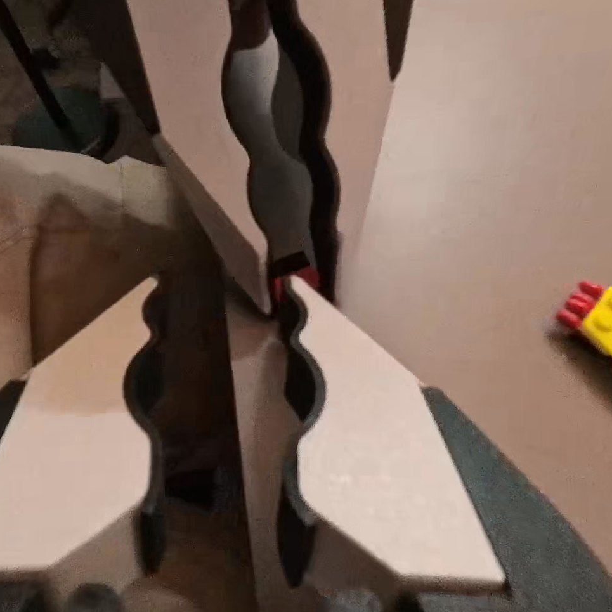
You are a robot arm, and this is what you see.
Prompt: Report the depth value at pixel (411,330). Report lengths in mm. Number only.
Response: 168

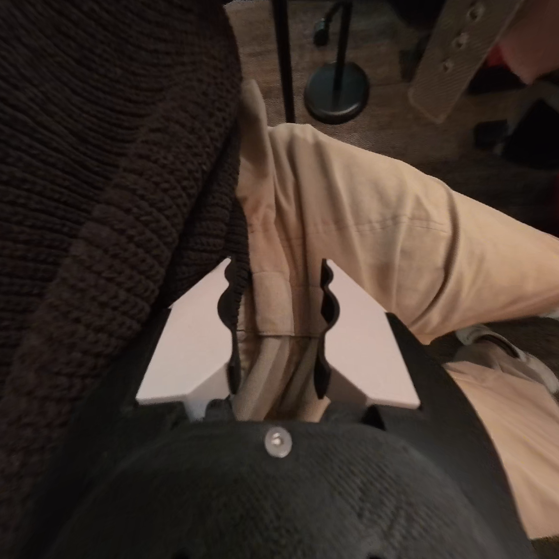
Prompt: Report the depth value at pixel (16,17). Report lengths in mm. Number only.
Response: 76

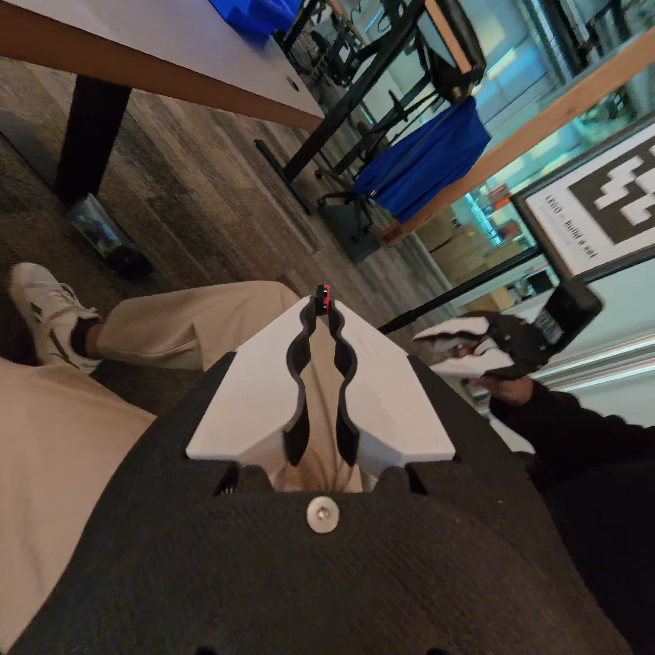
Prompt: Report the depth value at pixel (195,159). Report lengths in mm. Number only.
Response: 1289

